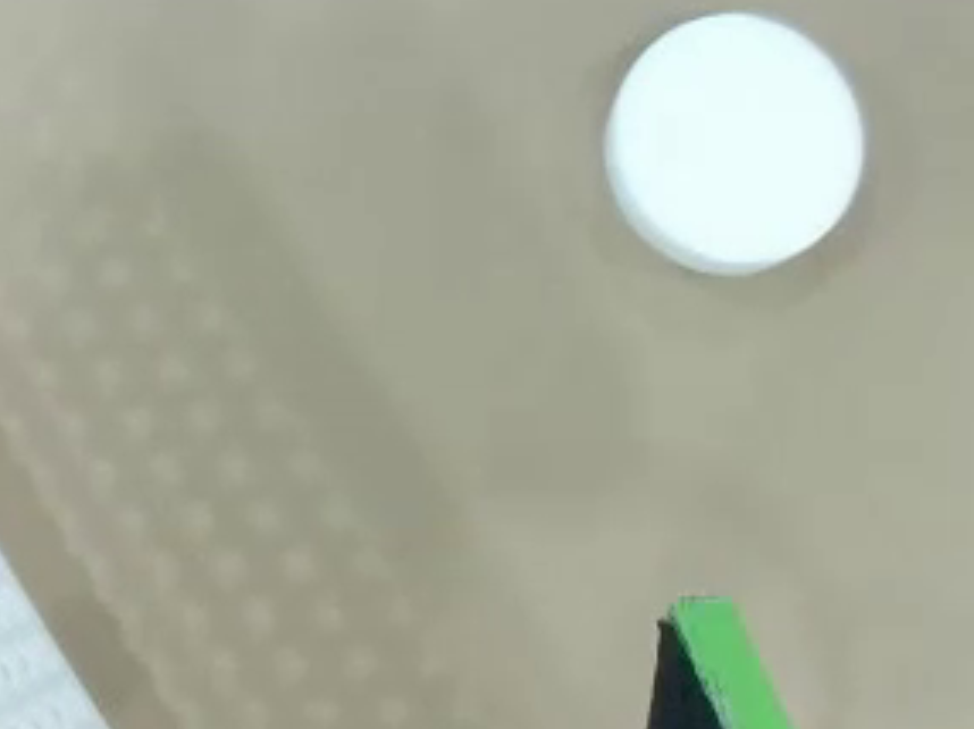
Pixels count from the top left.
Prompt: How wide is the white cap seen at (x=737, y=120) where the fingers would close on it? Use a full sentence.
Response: The width of the white cap seen at (x=737, y=120) is 0.052 m.

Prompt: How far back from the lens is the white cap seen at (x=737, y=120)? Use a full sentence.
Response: The white cap seen at (x=737, y=120) is at a depth of 0.241 m.

